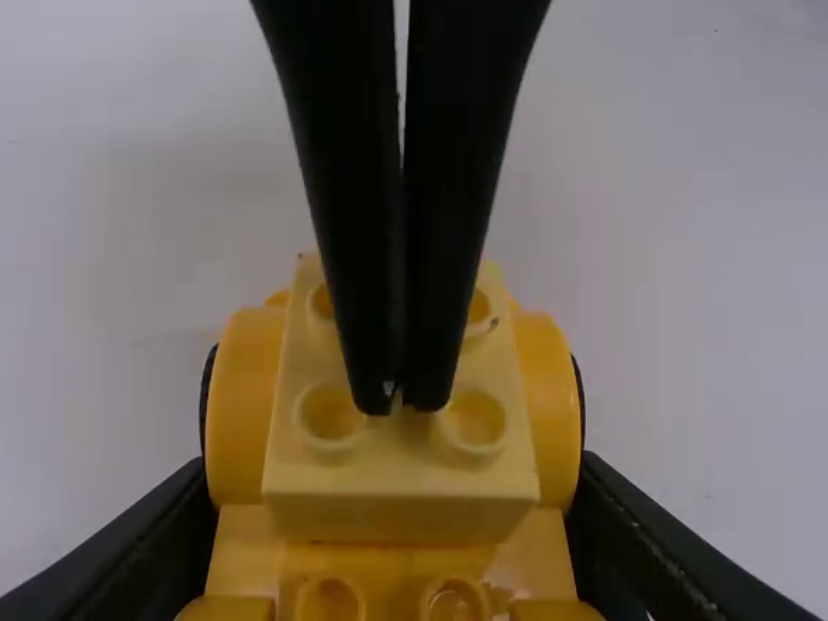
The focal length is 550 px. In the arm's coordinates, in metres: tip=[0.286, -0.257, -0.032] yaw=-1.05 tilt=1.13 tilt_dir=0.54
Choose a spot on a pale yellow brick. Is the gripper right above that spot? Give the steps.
Pale yellow brick: at (397, 475)
Where the gripper would land: (392, 487)
Error right in the image ≈ 0.002 m
Error up in the image ≈ -0.010 m, after correcting for the viewing angle (in raw pixels, the point is above the landing spot)
Image right, in the arm's axes = (cos(yaw), sin(yaw)) = (cos(-1.05), sin(-1.05)) = (0.498, -0.867)
Image up, in the arm's axes = (-sin(yaw), cos(yaw)) = (0.867, 0.498)
Move = error right * image right + error up * image up = 0.002 * (0.498, -0.867) + (-0.010) * (0.867, 0.498) = (-0.008, -0.007) m
Goal = tip + move = (0.286, -0.257) + (-0.008, -0.007) = (0.278, -0.264) m
Distance to move = sqrt((-0.008)^2 + (-0.007)^2) = 0.011 m
Lined up (within 0.02 m)? 0.011 < 0.02, so yes
